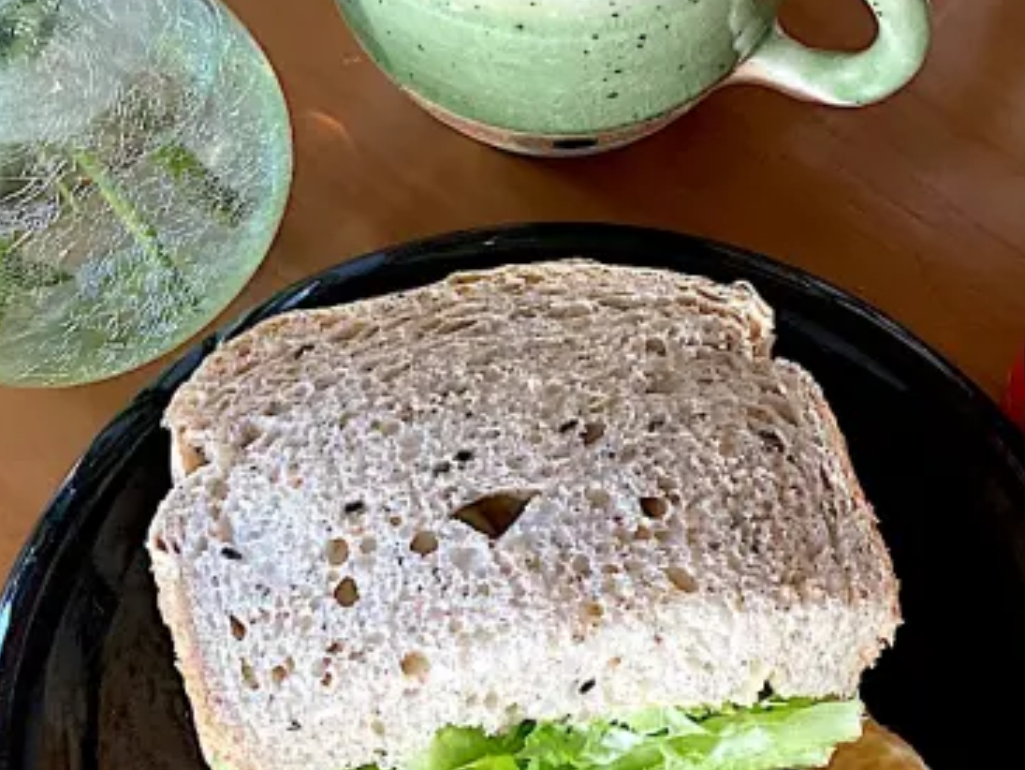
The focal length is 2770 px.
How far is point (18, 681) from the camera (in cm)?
47.9
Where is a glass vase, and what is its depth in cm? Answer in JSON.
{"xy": [60, 155], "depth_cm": 48.2}
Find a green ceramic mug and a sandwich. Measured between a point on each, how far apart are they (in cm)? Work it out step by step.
Green ceramic mug: at (613, 15), depth ≈ 47.5 cm
Sandwich: at (509, 566), depth ≈ 46.7 cm
Gap across the image ≈ 9.5 cm
Depth gap = 47.5 − 46.7 = 0.8 cm
Total distance = √(gap across the image² + depth gap²) = √(9.5² + 0.8²) = 9.5 cm
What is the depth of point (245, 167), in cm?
51.4
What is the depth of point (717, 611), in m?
0.464
